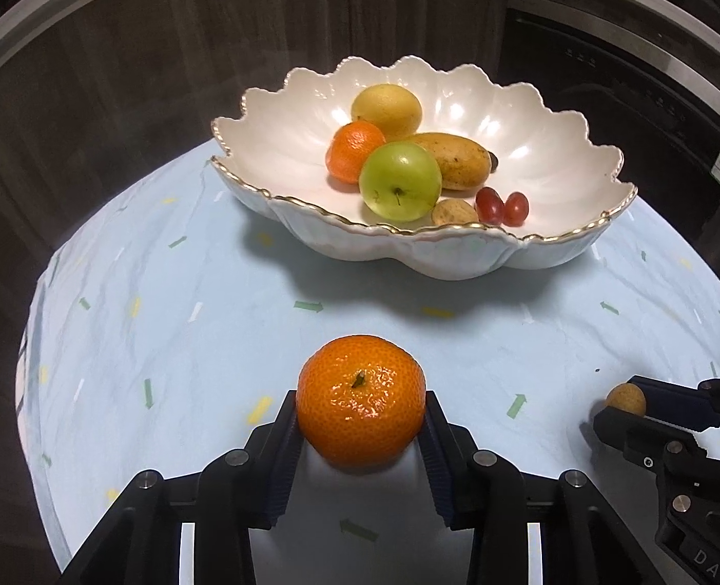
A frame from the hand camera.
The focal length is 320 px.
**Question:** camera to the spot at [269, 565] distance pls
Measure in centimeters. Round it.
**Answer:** 9 centimetres

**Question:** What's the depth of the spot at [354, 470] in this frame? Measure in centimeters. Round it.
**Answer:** 11 centimetres

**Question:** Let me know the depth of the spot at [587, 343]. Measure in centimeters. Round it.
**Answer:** 14 centimetres

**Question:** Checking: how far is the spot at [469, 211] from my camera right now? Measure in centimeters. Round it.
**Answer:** 17 centimetres

